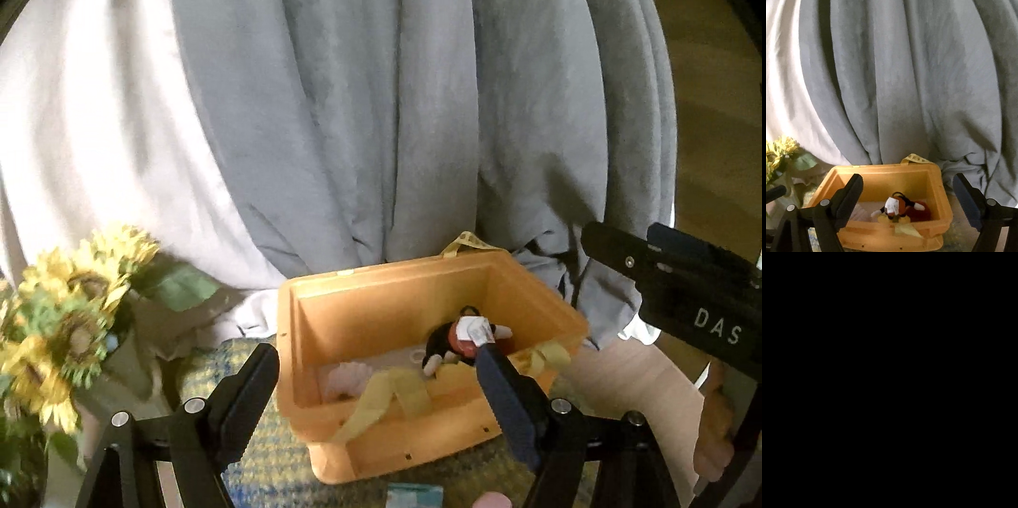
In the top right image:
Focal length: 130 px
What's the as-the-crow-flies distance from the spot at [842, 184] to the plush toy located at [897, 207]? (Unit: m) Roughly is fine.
I'd say 0.20 m.

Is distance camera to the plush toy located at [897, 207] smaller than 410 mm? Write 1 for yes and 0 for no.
1

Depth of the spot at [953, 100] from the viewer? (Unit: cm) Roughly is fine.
Approximately 26 cm.

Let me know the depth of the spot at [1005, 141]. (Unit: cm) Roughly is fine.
22 cm.

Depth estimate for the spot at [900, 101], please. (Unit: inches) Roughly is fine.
Depth: 11 in.

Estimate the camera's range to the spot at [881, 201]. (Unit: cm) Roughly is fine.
Close to 36 cm.

